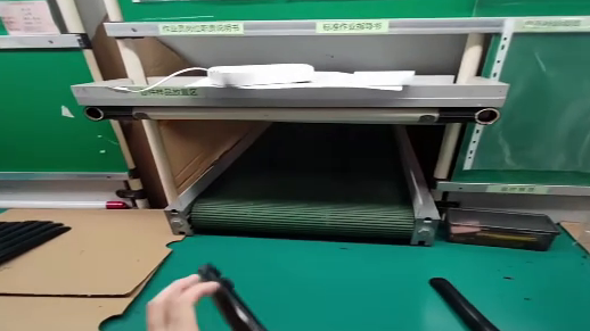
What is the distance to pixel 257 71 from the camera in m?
0.552

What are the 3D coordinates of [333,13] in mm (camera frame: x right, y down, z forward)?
(59, -292, 625)

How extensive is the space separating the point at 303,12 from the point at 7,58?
1.863 feet

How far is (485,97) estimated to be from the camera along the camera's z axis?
1.698 ft

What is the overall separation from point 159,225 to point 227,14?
0.522m

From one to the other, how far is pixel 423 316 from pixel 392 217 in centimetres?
23.7

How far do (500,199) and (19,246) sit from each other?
0.971 metres

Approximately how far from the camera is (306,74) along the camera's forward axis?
1.872 ft

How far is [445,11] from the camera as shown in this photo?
605 mm

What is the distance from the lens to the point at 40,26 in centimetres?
71.2

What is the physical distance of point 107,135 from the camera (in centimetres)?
80.8

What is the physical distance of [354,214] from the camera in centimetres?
63.3

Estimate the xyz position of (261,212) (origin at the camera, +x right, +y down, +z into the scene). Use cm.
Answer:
(-6.3, 12.2, 66.9)

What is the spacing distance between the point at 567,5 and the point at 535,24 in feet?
0.153

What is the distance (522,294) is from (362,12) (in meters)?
0.614

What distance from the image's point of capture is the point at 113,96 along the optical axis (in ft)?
1.922

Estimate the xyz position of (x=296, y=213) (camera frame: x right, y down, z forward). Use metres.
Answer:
(0.002, 0.121, 0.650)

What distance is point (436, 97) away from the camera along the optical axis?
0.523 metres
